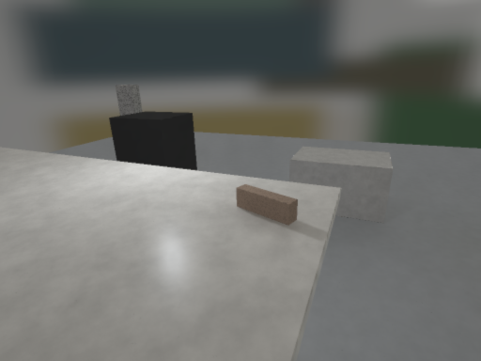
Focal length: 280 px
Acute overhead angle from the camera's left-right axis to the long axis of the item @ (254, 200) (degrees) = 42
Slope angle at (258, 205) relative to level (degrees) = 90
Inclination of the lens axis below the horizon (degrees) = 20
